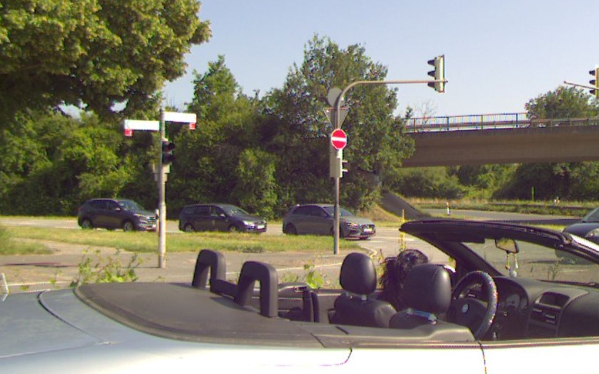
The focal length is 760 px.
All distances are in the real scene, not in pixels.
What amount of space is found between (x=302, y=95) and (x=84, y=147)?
55.0ft

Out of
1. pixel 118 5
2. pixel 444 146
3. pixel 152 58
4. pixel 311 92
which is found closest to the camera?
pixel 118 5

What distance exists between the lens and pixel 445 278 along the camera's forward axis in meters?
4.34

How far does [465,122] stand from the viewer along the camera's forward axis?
177 ft

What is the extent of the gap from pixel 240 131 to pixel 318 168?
5783 mm

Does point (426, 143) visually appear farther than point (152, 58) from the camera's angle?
Yes

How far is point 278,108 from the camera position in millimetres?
51855

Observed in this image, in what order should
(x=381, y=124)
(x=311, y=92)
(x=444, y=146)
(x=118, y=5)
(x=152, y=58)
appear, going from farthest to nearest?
(x=444, y=146) → (x=311, y=92) → (x=381, y=124) → (x=152, y=58) → (x=118, y=5)

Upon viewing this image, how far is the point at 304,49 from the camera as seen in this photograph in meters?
50.0

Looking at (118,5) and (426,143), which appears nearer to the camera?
(118,5)

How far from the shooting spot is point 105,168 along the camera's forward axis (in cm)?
5557

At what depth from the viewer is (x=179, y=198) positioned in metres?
50.8

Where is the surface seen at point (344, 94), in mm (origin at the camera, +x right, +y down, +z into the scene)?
(2976, -5789, 48880)

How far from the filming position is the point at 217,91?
170 feet

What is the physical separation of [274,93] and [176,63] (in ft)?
100

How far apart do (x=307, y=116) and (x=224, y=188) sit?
732 centimetres

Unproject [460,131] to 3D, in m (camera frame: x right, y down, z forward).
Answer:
(11.96, -3.92, 55.46)

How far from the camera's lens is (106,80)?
19.9 meters

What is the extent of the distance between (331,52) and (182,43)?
28.9 metres

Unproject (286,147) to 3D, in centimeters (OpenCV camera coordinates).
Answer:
(-75, -245, 4865)

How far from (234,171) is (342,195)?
7.12 metres

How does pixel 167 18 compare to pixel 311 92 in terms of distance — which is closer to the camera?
pixel 167 18

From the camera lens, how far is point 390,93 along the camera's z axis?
50.9 meters
